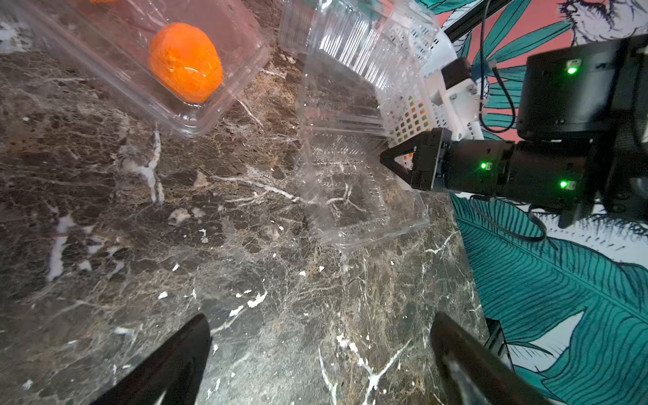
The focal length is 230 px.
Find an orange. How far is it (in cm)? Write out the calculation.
Location: (183, 58)
Edges: (165, 84), (208, 38)
Size in pixels = sqrt((208 - 165)**2 + (84 - 38)**2) = 63 px
Real size ~ 5.5 cm
Distance from the camera = focal length * real size / size in pixels = 230 * 5.5 / 63 = 20.1 cm
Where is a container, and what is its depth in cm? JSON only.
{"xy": [104, 34], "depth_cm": 19.2}
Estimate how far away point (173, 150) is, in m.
0.205
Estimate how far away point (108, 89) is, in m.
0.185
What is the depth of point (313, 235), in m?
0.281
